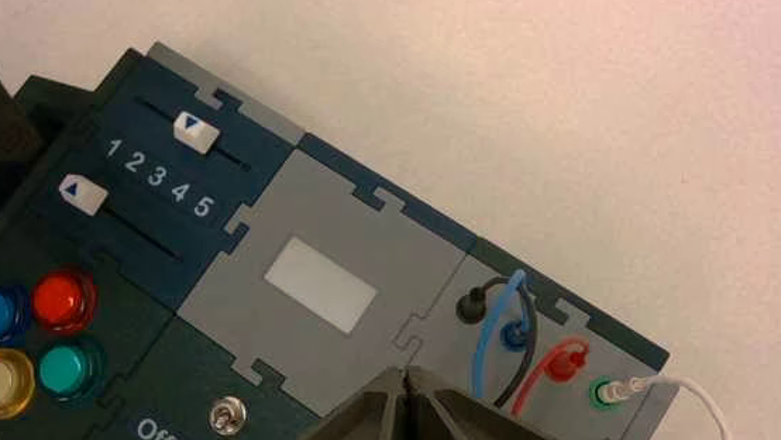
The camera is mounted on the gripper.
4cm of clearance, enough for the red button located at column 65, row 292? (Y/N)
Y
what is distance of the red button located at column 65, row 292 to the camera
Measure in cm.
28.0
